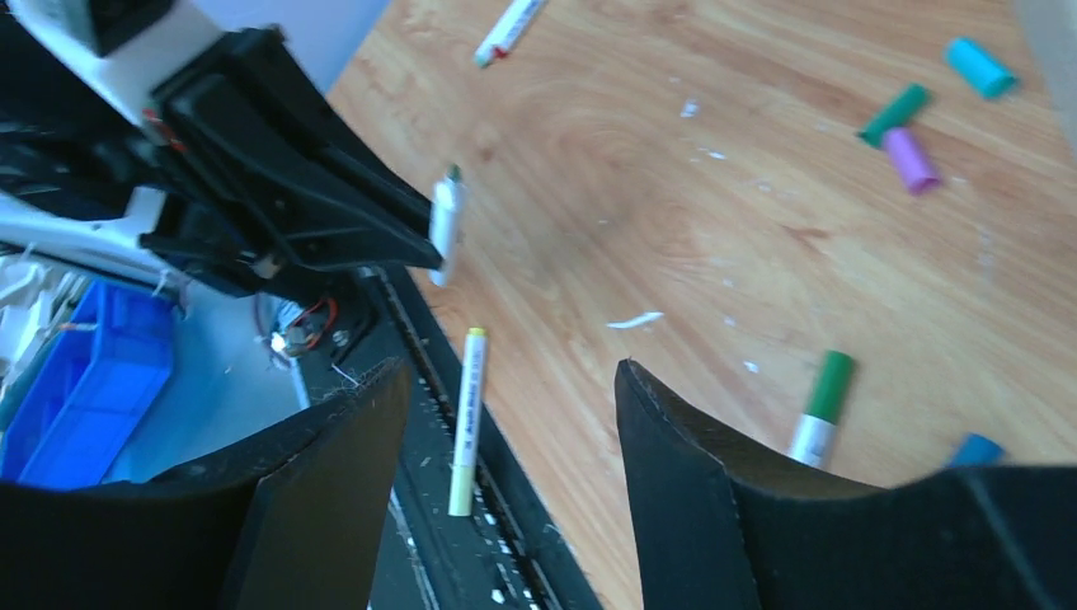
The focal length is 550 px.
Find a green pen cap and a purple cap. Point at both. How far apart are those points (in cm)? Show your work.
Green pen cap: at (836, 371), depth ≈ 23.4 cm
Purple cap: at (909, 162), depth ≈ 24.0 cm
Offset in the image plane ≈ 9.9 cm
Depth offset = 24.0 - 23.4 = 0.6 cm
Straight-line distance = √(offset in the image plane² + depth offset²) = √(9.9² + 0.6²) = 9.9 cm
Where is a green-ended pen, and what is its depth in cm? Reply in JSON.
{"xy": [817, 428], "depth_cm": 23.1}
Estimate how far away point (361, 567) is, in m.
0.11
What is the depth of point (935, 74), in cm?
25.4
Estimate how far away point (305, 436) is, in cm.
9.0
